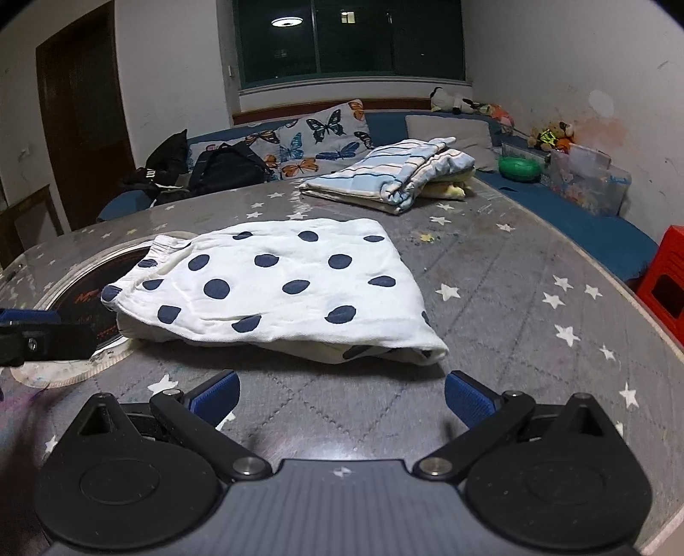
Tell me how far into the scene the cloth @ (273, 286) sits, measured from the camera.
It's 9.2 in away.

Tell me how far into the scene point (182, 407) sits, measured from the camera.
It's 3.1 in away.

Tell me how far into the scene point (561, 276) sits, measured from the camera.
It's 10.5 in away.

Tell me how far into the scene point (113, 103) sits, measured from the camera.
It's 59.9 in away.

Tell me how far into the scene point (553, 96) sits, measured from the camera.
It's 53.6 in away.

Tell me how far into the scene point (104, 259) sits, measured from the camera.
It's 15.6 in away.

